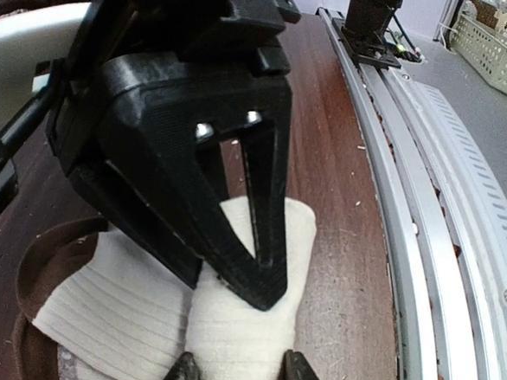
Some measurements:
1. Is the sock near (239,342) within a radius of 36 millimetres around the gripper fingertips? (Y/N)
Y
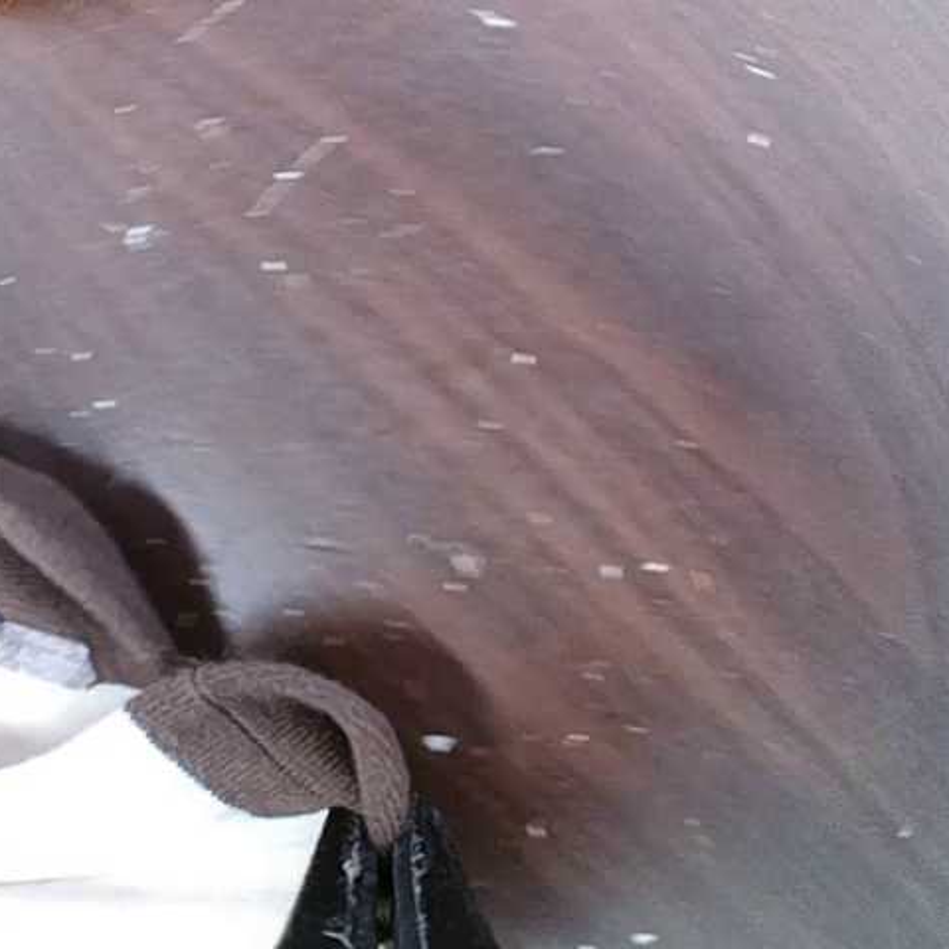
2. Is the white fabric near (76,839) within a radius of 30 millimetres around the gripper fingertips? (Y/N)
N
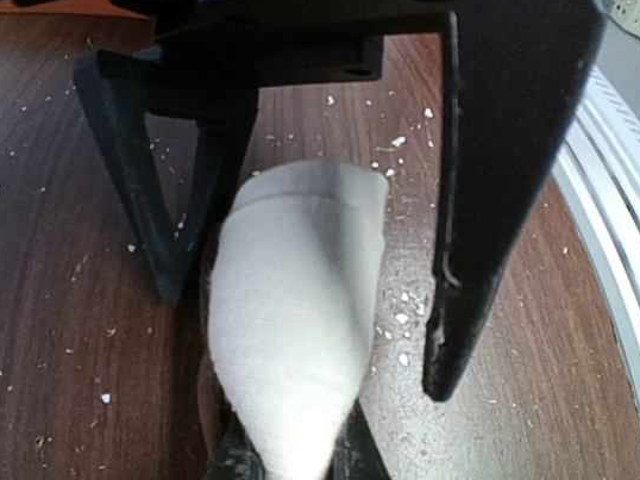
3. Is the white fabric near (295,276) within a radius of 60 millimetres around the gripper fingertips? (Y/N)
Y
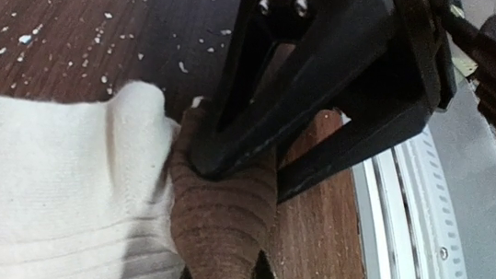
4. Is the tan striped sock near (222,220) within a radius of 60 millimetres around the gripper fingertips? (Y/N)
Y
